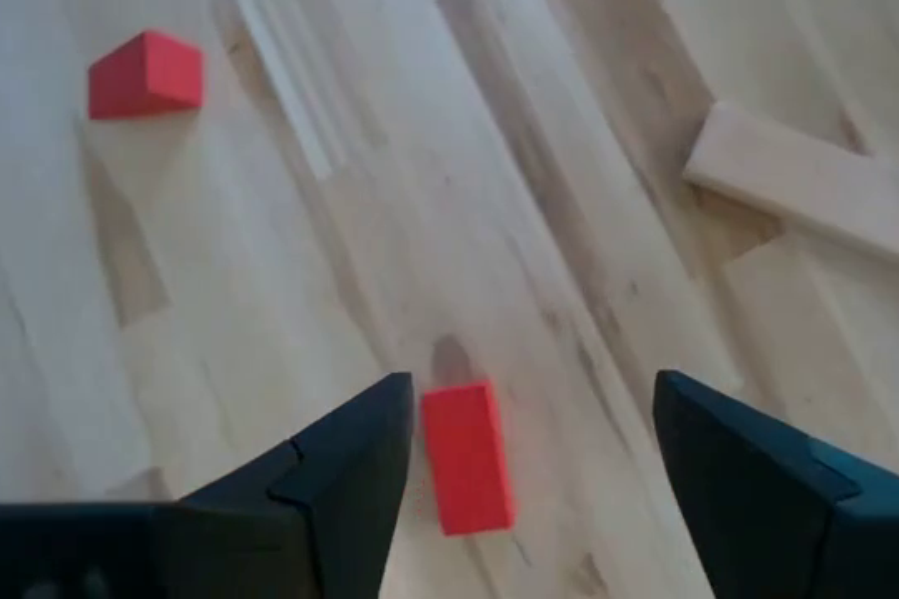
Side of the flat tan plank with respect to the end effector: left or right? My answer: right.
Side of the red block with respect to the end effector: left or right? My answer: left.
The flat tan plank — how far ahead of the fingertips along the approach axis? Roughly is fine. Around 116 mm forward.
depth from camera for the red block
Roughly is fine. Somewhere near 227 mm.
